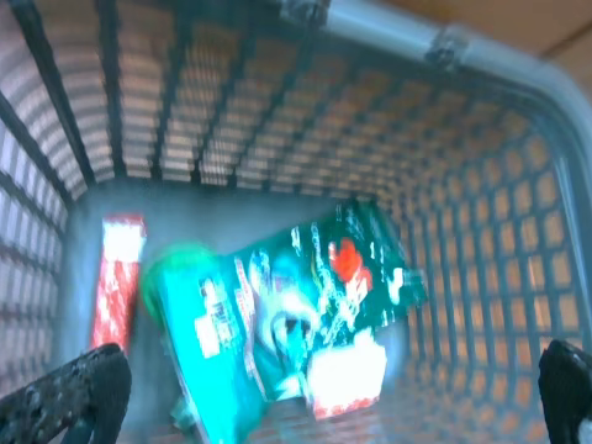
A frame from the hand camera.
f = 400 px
**Question:** Tell me whether the jaws would still fall short of the red pack at pixel (120, 278) once pushed 40 cm along their axis.
**Answer:** Nope.

**Question:** You're trying to reach the red pack at pixel (120, 278). Move left or right?
**Answer:** left

**Question:** How far ahead, along the approach direction, is the green packet at pixel (299, 296) from the gripper fingers (centimetres)? Round it.
**Answer:** 25

**Question:** Work out how far left or right the green packet at pixel (299, 296) is from the claw. [centimetres] Round it.
**Answer:** left 4

